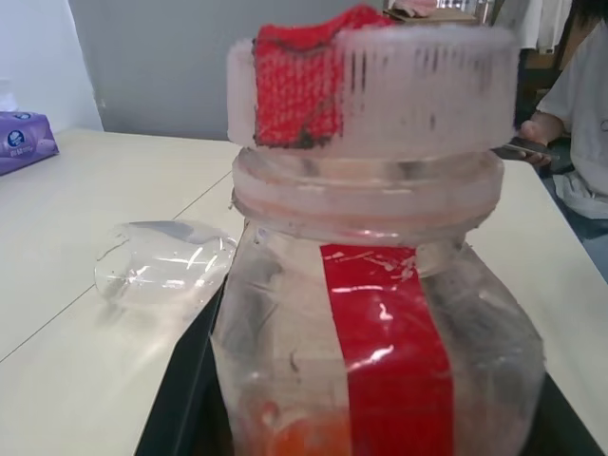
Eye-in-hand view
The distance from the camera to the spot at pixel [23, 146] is 539 millimetres.
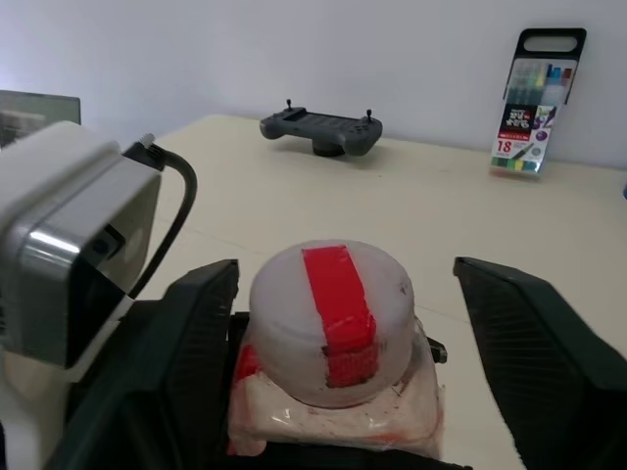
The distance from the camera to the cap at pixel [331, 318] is 78 millimetres.
